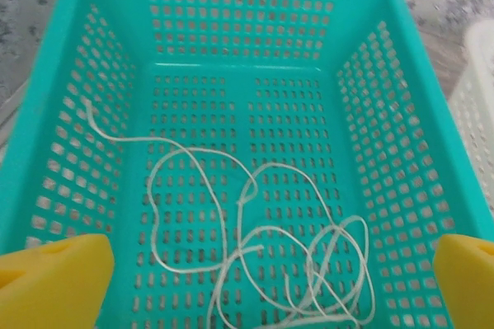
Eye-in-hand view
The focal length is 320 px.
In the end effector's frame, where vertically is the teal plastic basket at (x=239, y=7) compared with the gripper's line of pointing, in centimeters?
Up by 4.7 cm.
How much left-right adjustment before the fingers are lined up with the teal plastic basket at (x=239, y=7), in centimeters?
Left by 3.0 cm.
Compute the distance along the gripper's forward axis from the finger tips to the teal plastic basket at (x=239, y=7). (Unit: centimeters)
24.4 cm.
